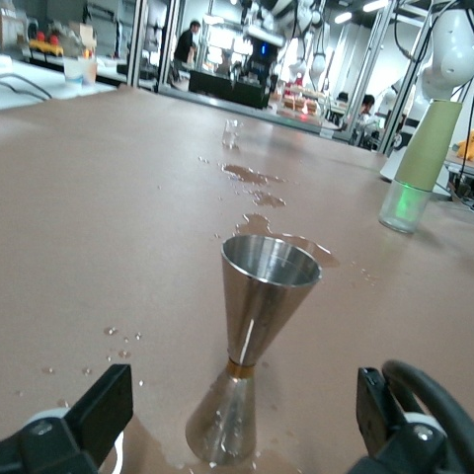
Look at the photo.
<question>Range to the jigger near 262,305, in centimeters? Digits only.</question>
<answer>16.3</answer>
<question>In which direction and by how much should the end effector translate sideways to align with the jigger near 262,305, in centimeters?</question>
<answer>0.8 right</answer>
<question>Would the jaws have to travel up or down in the wrist-cam image to be aimed directly at the jigger near 262,305?</question>
<answer>up</answer>
